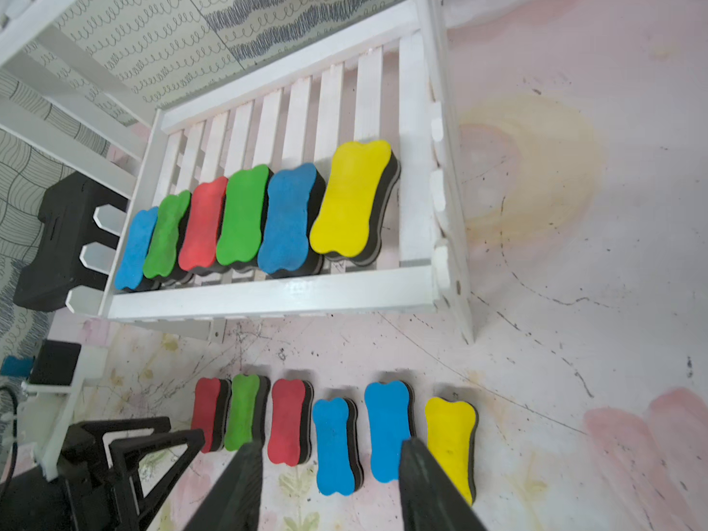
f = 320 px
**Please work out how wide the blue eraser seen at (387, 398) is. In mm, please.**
34 mm

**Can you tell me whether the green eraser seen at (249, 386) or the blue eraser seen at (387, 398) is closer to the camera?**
the blue eraser

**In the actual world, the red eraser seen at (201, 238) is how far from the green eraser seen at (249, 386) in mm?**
169 mm

